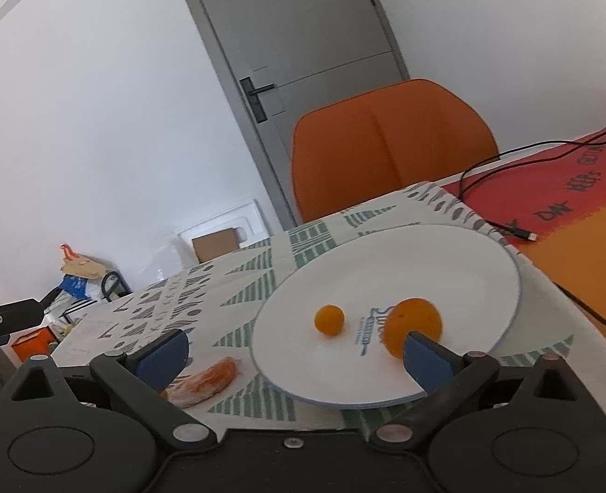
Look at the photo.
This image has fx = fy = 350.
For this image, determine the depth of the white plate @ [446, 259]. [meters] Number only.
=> 0.280
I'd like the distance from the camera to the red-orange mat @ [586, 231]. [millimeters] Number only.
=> 262
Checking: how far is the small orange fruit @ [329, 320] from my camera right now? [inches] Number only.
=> 10.7
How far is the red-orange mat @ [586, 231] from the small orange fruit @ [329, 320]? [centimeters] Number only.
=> 27.4
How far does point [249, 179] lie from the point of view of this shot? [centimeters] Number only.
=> 171.2
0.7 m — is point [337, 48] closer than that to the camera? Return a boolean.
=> false
